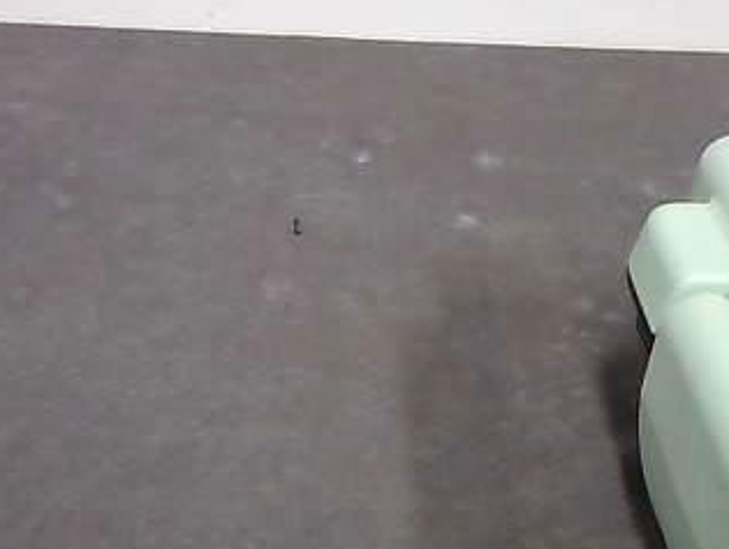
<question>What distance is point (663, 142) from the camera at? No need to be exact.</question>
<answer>56 centimetres</answer>
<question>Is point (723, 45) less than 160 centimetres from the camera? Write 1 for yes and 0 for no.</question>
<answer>1</answer>
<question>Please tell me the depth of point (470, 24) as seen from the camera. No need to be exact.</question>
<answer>69 centimetres</answer>
